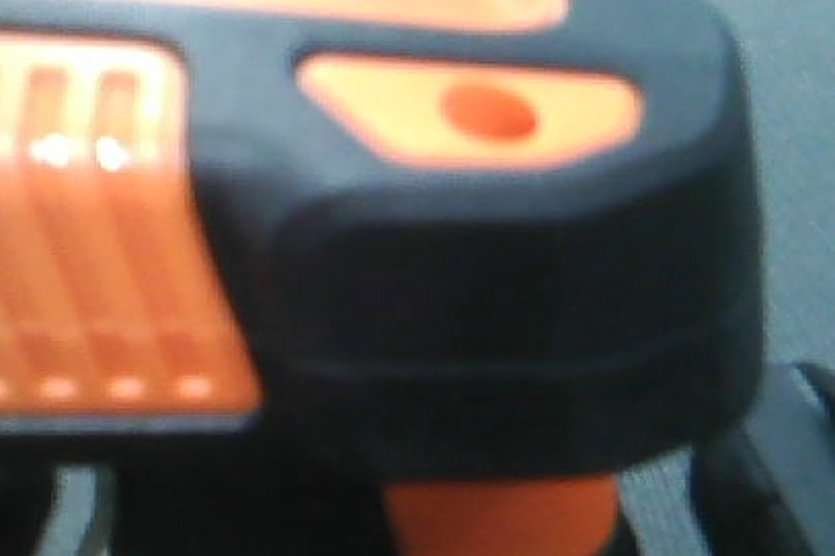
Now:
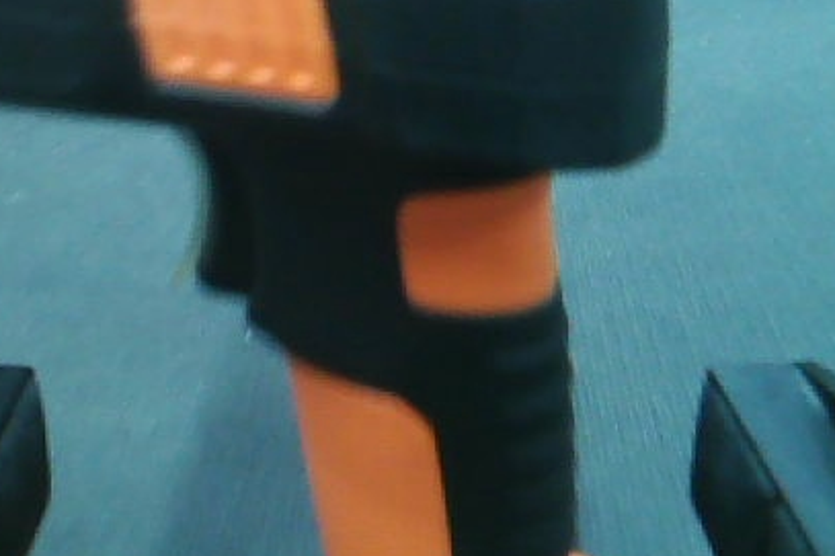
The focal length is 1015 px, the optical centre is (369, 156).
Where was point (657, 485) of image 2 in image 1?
[663, 532]
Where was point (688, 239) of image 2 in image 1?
hidden
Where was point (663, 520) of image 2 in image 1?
out of view
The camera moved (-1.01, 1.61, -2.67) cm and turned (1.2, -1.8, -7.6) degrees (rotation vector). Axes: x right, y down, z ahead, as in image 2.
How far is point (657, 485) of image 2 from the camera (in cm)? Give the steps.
Same point in image 1: (663, 532)
Lens distortion: small
Corrected for the turn = (663, 532) rotated by (-1.2, 1.8, 7.6) degrees = (646, 598)
Shift in y = 598 − 485 = 113 px
Pixels from centre = 598 − 156 = 442 px
Depth = (focal length × move down − pixels from centre × move ahead) / shift = (1015 × 1.61 − 442 × (-2.67)) / 113 = (1634.15 − (-1180.14)) / 113 = 2814.29 / 113 = 24.9 cm
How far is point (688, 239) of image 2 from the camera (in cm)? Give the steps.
Same point in image 1: hidden, so can't triangulate
Depth ≈ 35.4 cm
